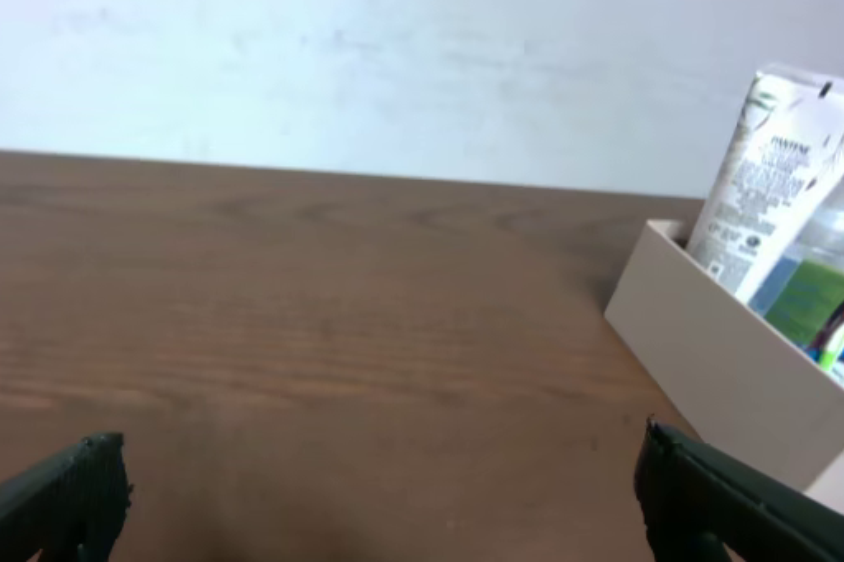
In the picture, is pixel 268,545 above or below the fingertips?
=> Pixel 268,545 appears below the fingertips in the picture.
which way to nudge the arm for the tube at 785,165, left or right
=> Right.
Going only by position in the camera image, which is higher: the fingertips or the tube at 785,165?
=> In the camera image, the tube at 785,165 appears higher than the fingertips.
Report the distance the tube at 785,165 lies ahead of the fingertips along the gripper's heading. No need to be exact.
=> Something like 0.25 meters.
